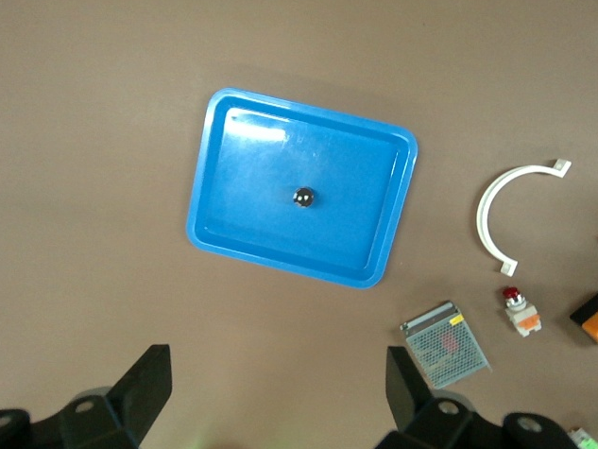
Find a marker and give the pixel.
No marker in this image.
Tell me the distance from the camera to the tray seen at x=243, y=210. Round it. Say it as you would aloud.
Sixty-two centimetres.
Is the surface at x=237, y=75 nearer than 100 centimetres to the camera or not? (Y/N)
Y.
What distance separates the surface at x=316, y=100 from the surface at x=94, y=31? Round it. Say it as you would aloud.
Thirty-eight centimetres.
